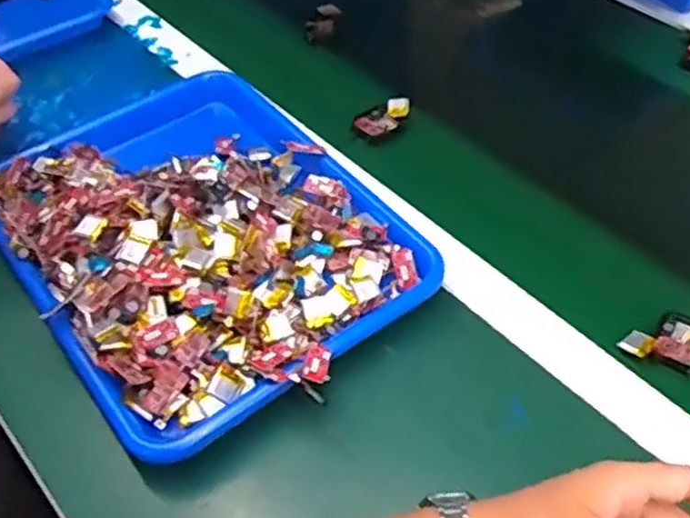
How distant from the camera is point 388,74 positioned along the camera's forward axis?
980 millimetres

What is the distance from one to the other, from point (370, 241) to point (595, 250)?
0.360m

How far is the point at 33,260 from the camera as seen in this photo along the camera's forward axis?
536mm

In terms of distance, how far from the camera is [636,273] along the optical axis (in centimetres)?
78.2

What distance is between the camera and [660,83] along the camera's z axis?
726mm

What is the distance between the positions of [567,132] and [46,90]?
522 mm

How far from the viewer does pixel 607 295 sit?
79.0cm

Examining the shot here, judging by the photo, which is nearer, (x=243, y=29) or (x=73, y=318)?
(x=73, y=318)

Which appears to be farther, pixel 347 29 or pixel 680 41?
pixel 347 29

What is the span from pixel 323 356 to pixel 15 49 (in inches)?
20.15

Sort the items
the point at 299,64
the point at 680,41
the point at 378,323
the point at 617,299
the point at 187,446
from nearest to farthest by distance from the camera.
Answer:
1. the point at 187,446
2. the point at 378,323
3. the point at 680,41
4. the point at 617,299
5. the point at 299,64

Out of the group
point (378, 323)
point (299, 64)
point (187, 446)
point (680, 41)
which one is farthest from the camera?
point (299, 64)

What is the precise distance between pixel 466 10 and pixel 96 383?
2.517 feet

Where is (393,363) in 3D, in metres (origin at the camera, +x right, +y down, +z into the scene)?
(0.032, 0.068, 0.470)

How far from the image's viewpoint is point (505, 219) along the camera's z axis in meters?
0.767

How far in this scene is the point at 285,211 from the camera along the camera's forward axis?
0.559m

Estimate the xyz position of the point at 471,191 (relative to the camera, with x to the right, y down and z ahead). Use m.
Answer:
(0.130, -0.069, 0.742)

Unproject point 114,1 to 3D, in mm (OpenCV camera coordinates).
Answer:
(-246, -275, 808)

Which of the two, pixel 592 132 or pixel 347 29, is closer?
pixel 592 132

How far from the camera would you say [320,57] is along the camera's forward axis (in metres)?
0.922

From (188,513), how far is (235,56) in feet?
1.848

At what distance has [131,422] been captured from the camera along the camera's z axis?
1.486 ft

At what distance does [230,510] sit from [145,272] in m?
0.169
